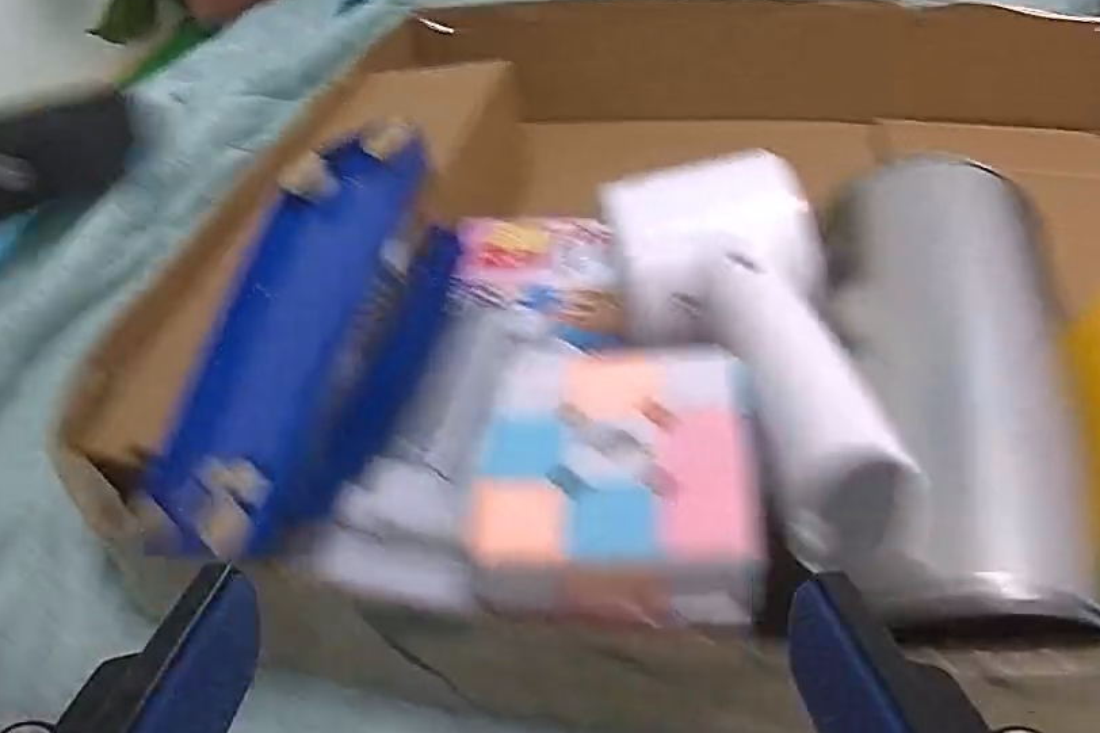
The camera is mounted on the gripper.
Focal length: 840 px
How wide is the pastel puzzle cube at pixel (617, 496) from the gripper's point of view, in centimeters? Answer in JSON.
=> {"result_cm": 6.2}
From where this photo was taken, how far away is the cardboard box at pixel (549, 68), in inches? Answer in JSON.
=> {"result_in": 19.9}
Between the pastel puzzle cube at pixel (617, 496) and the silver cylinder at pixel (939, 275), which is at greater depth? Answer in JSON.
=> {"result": "silver cylinder"}
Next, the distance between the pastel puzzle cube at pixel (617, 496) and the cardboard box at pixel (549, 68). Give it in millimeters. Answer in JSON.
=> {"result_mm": 389}
